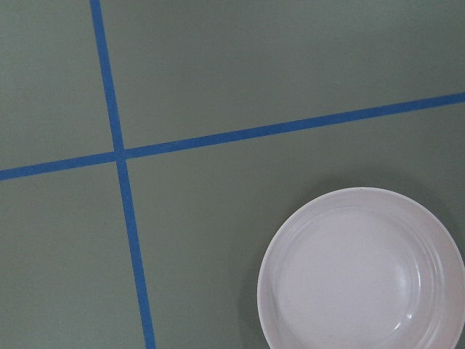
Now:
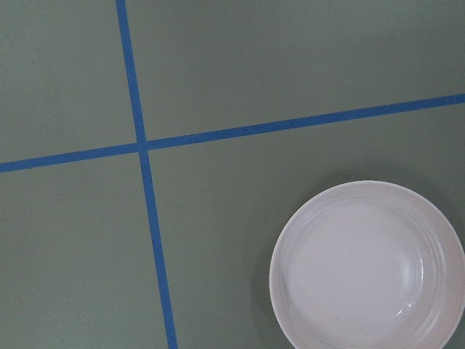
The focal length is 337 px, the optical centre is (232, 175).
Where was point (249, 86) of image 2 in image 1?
[233, 89]
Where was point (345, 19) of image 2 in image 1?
[332, 18]
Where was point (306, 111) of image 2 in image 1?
[293, 115]
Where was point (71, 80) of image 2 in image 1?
[43, 85]
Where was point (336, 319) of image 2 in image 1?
[330, 336]
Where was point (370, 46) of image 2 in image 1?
[359, 46]
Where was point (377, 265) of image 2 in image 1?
[372, 277]
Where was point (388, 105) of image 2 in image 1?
[379, 107]
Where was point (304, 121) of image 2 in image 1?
[292, 126]
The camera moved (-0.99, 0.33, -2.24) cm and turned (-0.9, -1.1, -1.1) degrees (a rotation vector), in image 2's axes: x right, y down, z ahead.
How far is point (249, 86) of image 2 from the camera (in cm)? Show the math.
Match in image 1: (233, 89)
Lens distortion: small
Corrected for the turn = (233, 89) rotated by (0.9, 1.1, 1.1) degrees = (241, 83)
Disparity in x = 241 - 249 = -8 px, too small to triangulate
Depth by eye ≈ 36.9 cm
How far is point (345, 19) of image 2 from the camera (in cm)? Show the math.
Match in image 1: (332, 18)
Lens distortion: small
Corrected for the turn = (332, 18) rotated by (0.9, 1.1, 1.1) degrees = (343, 13)
Disparity in y = 13 - 19 = -6 px, too small to triangulate
Depth by eye ≈ 36.6 cm
